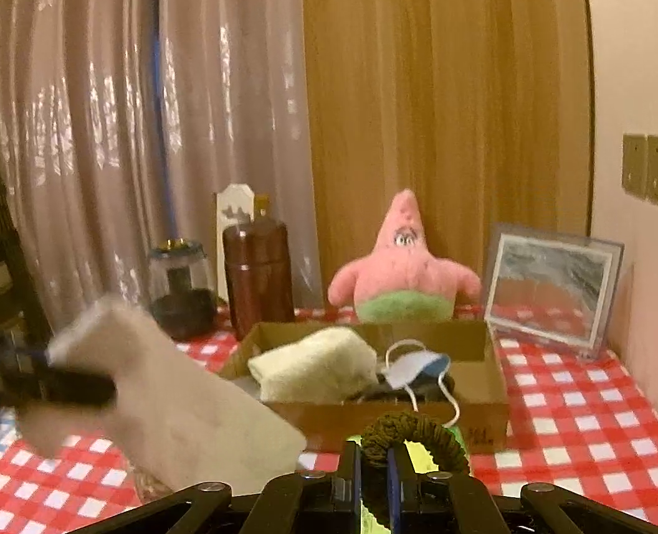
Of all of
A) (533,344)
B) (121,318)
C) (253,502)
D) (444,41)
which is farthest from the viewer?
(444,41)

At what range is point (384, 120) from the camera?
2.573ft

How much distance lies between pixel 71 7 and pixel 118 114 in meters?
0.637

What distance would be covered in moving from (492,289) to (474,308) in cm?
10.7

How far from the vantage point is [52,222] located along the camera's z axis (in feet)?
6.420

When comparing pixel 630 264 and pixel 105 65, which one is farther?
pixel 105 65

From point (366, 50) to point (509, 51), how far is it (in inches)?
9.65

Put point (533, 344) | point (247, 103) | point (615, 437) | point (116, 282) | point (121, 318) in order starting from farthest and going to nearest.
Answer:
point (116, 282) → point (247, 103) → point (533, 344) → point (615, 437) → point (121, 318)

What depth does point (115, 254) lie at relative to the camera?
1.937 metres

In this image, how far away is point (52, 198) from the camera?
191.7 centimetres

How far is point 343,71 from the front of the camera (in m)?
0.773

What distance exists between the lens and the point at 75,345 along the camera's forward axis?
0.175 metres

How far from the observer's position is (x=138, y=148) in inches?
68.18

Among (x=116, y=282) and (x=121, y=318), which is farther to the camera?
(x=116, y=282)

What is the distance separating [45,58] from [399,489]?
92.49 inches

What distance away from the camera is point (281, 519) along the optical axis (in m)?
0.077

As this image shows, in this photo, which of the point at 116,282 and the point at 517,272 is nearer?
the point at 517,272

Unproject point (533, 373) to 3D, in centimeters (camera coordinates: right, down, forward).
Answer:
(28.1, 14.2, 58.6)

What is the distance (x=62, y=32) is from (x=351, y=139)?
1.735 m

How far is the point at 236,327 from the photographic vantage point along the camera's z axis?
0.789 metres

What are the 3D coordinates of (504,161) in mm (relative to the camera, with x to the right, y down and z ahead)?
(300, -193, 762)

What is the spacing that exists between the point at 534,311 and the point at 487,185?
24.5 cm

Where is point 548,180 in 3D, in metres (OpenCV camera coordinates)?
(0.382, -0.166, 0.754)
